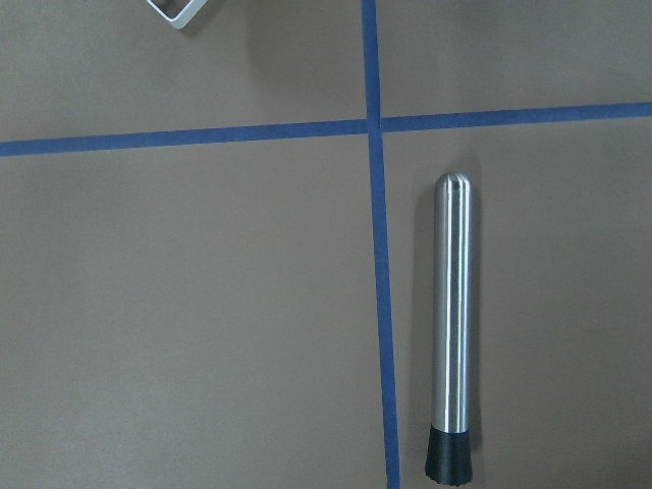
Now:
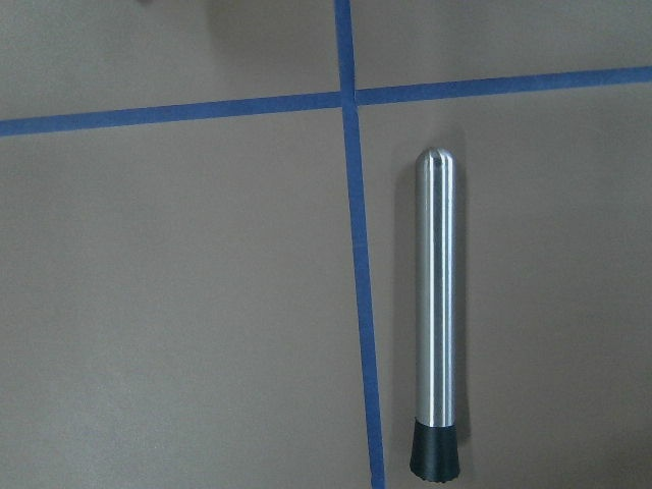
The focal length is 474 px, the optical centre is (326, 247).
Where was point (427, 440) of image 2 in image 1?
[442, 445]
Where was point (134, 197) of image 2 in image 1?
[174, 212]
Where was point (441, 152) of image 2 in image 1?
[459, 176]
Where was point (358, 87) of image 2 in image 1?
[383, 115]
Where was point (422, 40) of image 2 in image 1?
[442, 74]
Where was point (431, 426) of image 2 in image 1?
[446, 432]
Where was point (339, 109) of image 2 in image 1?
[365, 135]
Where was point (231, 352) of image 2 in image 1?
[259, 359]
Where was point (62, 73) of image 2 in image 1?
[112, 97]
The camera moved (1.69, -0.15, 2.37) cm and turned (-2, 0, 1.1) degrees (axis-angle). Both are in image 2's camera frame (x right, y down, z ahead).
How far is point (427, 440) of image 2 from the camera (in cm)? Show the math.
Same point in image 1: (442, 445)
Lens distortion: small
Without the rotation = (442, 445) rotated by (2, 0, -1.1) degrees = (444, 424)
Parallax in x = 444 - 427 = 17 px
Pixels from centre = 444 - 326 = 118 px
Depth = (focal length * move right - pixels from centre * move ahead) / parallax = (474 * 1.69 - 118 * 2.37) / 17 = (801.06 - 279.66) / 17 = 521.4 / 17 = 30.7 cm
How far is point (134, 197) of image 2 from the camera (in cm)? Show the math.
Same point in image 1: (174, 212)
Lens distortion: small
Without the rotation = (174, 212) rotated by (2, 0, -1.1) degrees = (173, 198)
Parallax in x = 173 - 134 = 39 px
Pixels from centre = 173 - 326 = -153 px
Depth = (focal length * move right - pixels from centre * move ahead) / parallax = (474 * 1.69 - (-153) * 2.37) / 39 = (801.06 - (-362.61)) / 39 = 1163.67 / 39 = 29.8 cm
